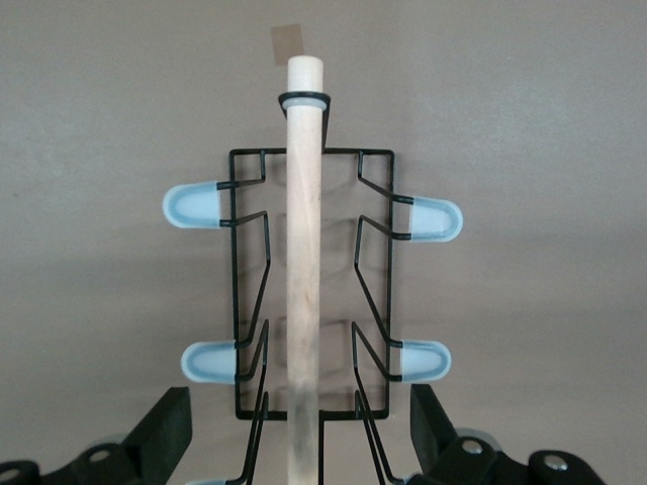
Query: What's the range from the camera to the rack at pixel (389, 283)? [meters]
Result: 0.328 meters
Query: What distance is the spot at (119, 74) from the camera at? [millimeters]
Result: 305 millimeters
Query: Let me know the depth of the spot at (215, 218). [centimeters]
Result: 17.5 centimeters
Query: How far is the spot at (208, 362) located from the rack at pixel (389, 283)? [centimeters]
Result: 18.5 centimeters
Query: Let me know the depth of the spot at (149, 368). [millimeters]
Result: 336 millimeters
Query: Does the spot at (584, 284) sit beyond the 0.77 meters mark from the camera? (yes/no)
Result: No
